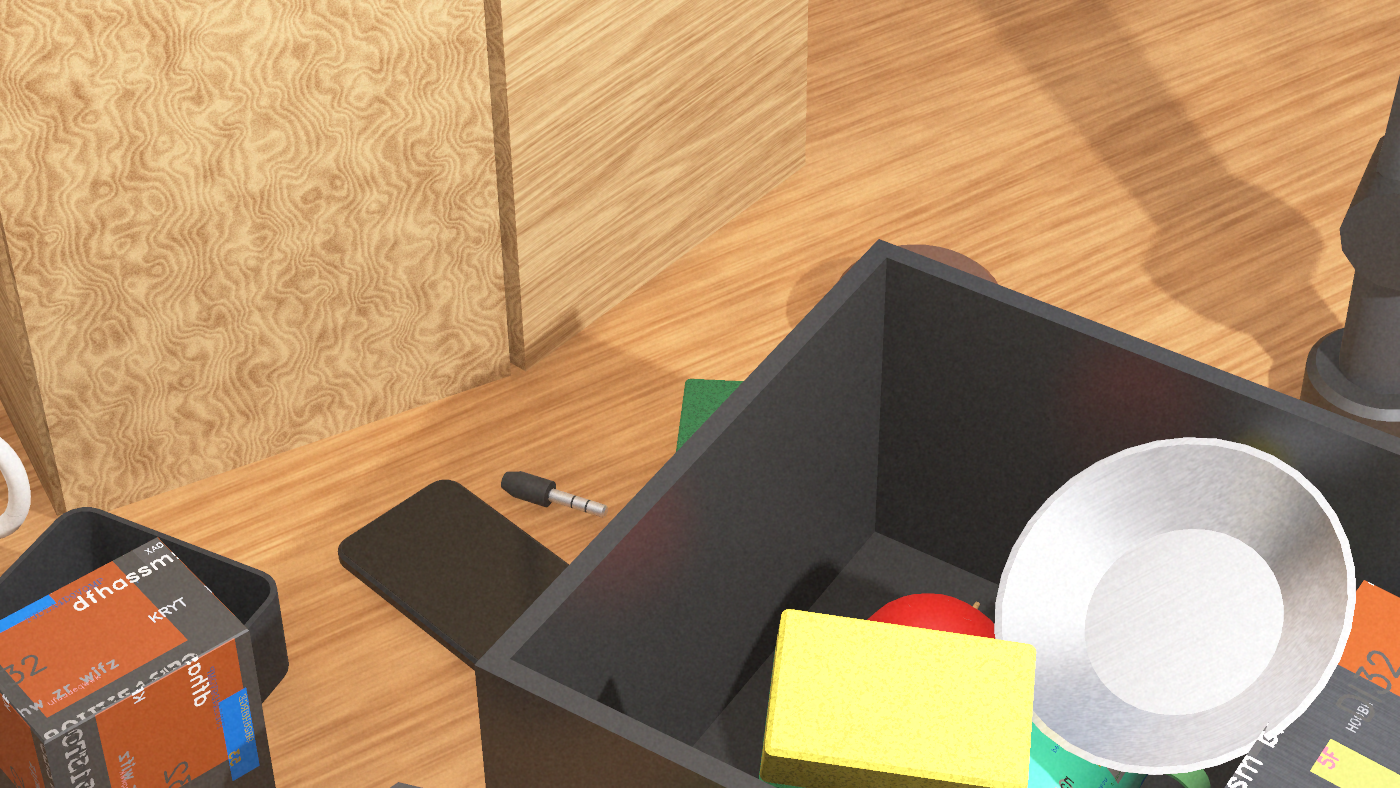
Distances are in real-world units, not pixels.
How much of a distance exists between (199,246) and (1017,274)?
0.442 m

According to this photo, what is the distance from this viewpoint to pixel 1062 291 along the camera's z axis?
147.7cm

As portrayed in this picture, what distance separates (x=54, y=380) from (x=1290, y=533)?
1.858 feet

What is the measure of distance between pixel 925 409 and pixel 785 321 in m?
0.203

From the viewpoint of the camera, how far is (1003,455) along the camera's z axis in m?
1.262

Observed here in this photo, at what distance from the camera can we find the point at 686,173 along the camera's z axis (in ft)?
4.809

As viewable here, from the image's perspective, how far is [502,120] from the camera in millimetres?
1329

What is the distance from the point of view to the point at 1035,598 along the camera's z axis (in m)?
1.122

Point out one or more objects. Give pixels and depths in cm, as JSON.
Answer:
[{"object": "plate", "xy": [1178, 604], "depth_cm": 110.9}, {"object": "sponge", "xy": [895, 707], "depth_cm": 105.3}]

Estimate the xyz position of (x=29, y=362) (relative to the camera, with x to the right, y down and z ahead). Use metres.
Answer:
(-0.307, -0.014, 1.296)

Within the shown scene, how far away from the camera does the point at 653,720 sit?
1194 millimetres

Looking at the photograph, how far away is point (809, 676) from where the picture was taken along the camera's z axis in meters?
1.058

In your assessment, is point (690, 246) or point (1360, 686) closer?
point (1360, 686)

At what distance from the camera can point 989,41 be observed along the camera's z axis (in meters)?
1.648

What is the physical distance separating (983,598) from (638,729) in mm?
320

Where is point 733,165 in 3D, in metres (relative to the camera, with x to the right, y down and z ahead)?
(0.018, -0.121, 1.498)

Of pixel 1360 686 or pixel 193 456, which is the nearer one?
pixel 1360 686

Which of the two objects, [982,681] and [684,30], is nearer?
[982,681]
